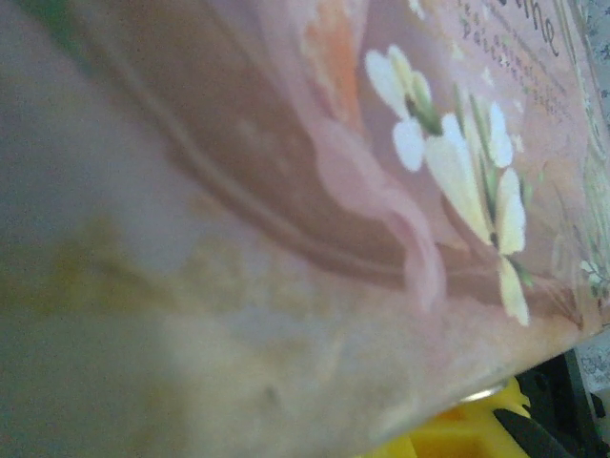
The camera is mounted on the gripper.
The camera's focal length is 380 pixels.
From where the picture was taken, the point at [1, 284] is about 3 centimeters away.
